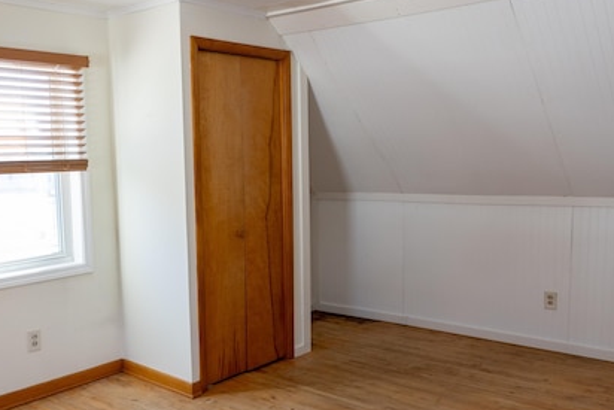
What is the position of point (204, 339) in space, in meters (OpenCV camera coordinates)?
(-0.57, 0.74, 3.46)

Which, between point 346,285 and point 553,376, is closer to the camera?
point 553,376

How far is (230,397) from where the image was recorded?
11.2ft

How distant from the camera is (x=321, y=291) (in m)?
5.27

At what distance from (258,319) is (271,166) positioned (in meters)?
0.93

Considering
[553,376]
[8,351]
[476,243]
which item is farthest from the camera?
[476,243]

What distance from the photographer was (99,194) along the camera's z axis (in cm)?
359

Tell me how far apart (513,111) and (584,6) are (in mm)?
806

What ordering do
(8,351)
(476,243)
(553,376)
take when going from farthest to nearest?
(476,243) → (553,376) → (8,351)

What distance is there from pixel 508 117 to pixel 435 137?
0.50m

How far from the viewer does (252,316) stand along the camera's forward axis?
378 centimetres

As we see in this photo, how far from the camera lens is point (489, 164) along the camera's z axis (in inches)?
165

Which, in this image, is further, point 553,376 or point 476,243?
point 476,243

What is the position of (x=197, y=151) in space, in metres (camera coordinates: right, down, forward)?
(-0.59, -0.29, 3.36)

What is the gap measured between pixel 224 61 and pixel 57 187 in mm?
1179

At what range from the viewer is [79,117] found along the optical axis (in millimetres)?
3458

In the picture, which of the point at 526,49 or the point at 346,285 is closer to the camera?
the point at 526,49

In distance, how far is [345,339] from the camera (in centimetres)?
449

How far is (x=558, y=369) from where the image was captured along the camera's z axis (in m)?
3.90

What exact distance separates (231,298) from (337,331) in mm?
1279

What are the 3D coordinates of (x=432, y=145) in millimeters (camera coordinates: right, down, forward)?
(800, -381, 4211)

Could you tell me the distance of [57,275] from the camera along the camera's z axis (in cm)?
338

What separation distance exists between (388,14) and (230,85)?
0.92m
